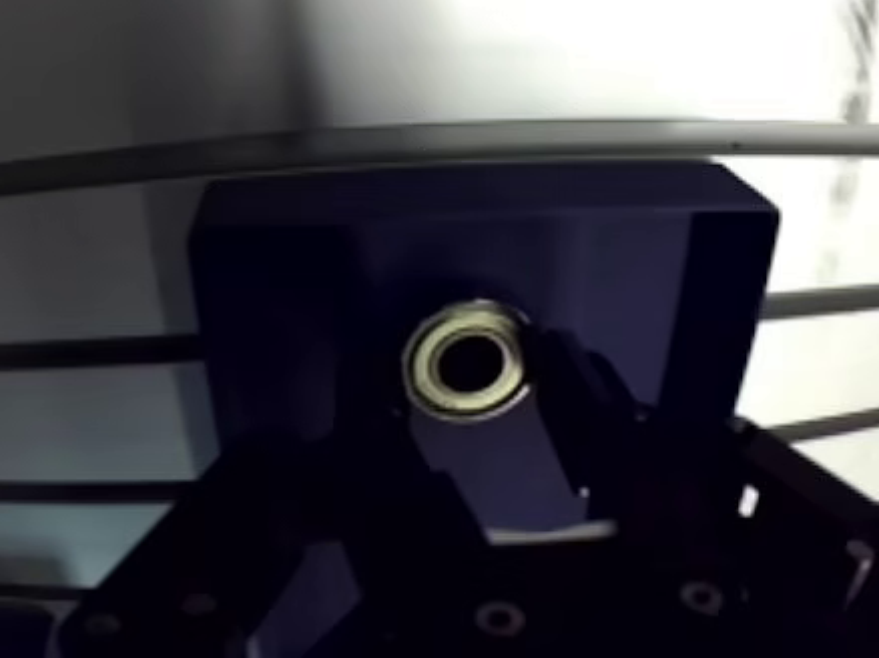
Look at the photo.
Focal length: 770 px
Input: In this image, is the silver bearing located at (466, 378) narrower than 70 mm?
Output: yes
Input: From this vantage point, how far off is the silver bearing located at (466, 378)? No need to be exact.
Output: Roughly 18 cm.
